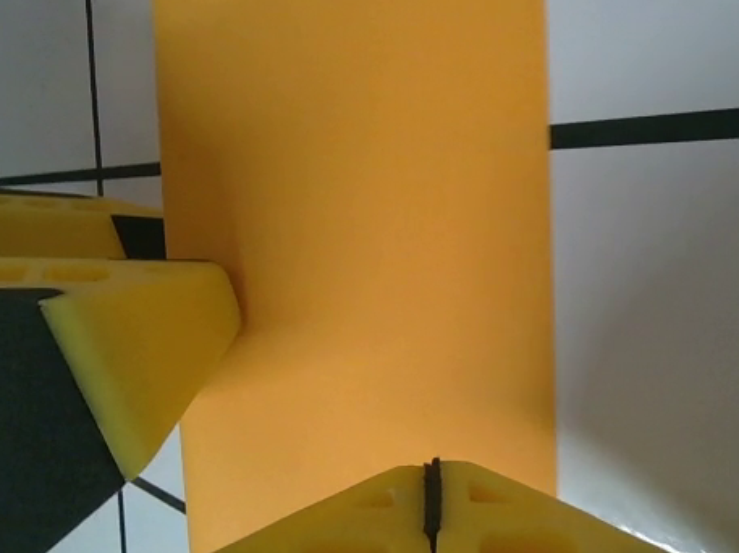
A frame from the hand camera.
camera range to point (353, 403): 13.5 centimetres
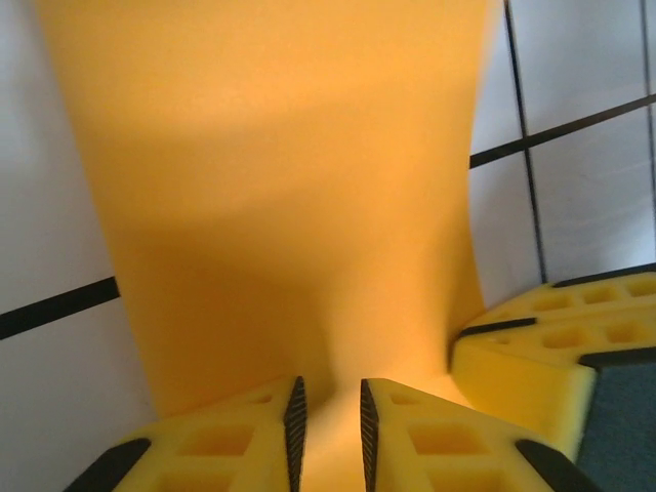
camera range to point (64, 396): 7.0 centimetres
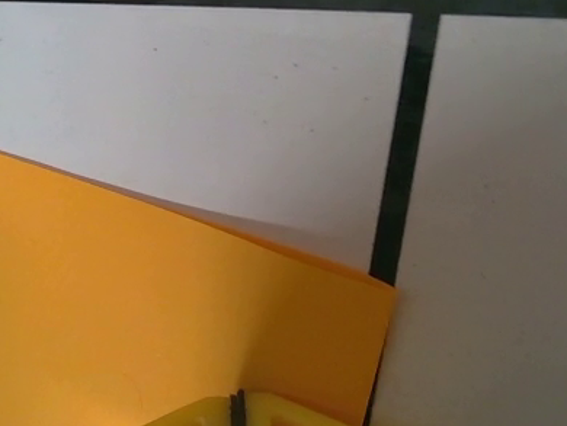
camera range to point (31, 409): 11.2 centimetres
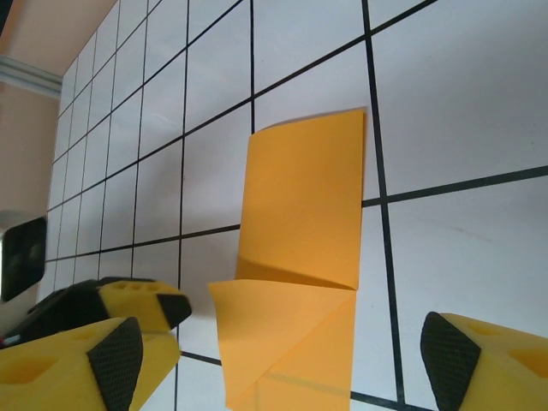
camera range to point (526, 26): 14.3 centimetres
